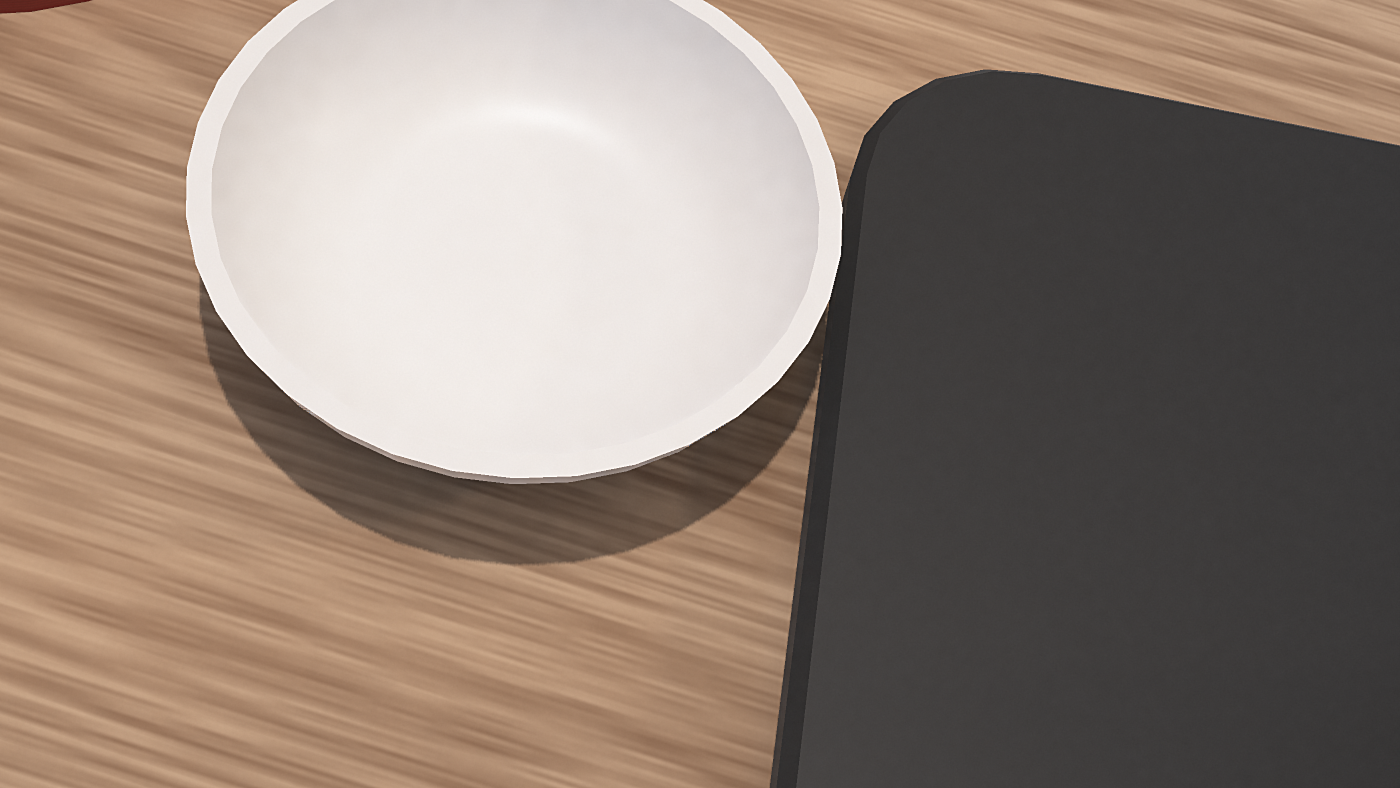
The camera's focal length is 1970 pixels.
**Question:** What's the distance to the bowl at (514,226) from the camera position? I need it in centimeters.
**Answer:** 26.5

**Question:** Which lies at the greater depth: point (1226,247) or point (852,629)?
**Answer:** point (1226,247)

**Question:** Point (749,14) and point (44,647): which one is nearer to the camera?
**Answer:** point (44,647)

**Question:** depth from camera for point (909,425)
I need it in centimeters.
**Answer:** 25.1

**Question:** Next, the distance between point (44,647) and point (909,425). I need it in centimeters.
**Answer:** 10.8

